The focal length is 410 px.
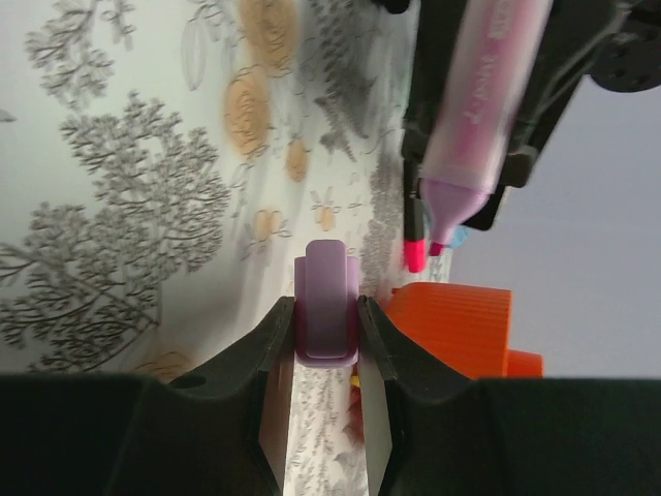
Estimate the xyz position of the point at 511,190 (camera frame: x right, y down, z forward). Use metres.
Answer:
(0.316, -0.108, 0.706)

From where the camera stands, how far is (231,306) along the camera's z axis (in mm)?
150

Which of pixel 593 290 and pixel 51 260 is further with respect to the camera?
pixel 593 290

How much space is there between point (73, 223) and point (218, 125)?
0.192 ft

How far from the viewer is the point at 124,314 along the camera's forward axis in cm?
10.8

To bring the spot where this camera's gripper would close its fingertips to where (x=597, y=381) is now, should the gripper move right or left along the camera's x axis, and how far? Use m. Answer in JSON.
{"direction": "right", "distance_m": 0.024}

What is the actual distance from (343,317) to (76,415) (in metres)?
0.108

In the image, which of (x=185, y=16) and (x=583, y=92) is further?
(x=583, y=92)

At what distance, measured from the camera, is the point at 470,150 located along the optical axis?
0.124m

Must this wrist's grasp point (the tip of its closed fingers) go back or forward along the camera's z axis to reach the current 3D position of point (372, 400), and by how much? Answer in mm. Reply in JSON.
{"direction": "back", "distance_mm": 60}

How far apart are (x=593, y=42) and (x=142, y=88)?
15.1 centimetres

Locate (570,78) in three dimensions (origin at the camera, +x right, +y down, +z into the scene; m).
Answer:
(0.098, -0.071, 0.164)

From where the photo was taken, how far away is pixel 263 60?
0.501ft

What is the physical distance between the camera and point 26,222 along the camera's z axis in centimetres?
8.4

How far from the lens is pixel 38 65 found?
0.083 meters

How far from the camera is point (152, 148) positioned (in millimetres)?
111

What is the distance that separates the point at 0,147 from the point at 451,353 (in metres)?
0.236

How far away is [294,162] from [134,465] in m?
0.158

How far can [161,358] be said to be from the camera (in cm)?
12.1

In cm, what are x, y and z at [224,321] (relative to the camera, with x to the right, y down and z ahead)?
(-3.9, 2.5, 14.7)

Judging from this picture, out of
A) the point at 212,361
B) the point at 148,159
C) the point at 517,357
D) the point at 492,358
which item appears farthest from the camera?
the point at 517,357

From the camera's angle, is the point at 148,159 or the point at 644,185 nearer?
the point at 148,159

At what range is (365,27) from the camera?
0.240 meters

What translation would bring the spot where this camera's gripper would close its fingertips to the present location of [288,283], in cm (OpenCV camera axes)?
(-1.8, -0.5, 3.8)

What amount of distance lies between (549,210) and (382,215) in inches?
19.36

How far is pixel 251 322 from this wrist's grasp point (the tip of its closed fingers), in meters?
0.034

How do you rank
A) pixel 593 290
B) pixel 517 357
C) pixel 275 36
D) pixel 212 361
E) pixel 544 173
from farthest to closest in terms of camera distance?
1. pixel 544 173
2. pixel 593 290
3. pixel 517 357
4. pixel 275 36
5. pixel 212 361
